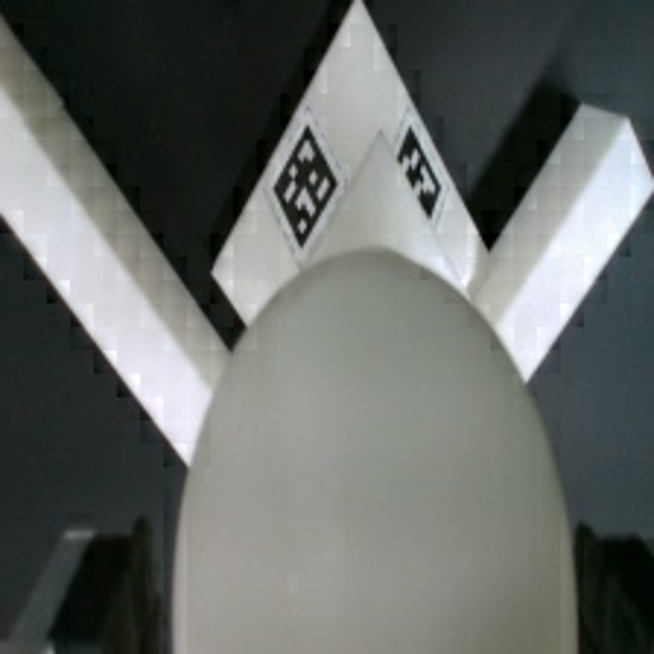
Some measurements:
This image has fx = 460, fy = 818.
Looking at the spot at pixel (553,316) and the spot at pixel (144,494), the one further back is the spot at pixel (144,494).
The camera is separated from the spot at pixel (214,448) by 63 mm.
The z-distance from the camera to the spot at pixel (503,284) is 189 mm.
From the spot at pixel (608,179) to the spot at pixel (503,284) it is 43 mm.
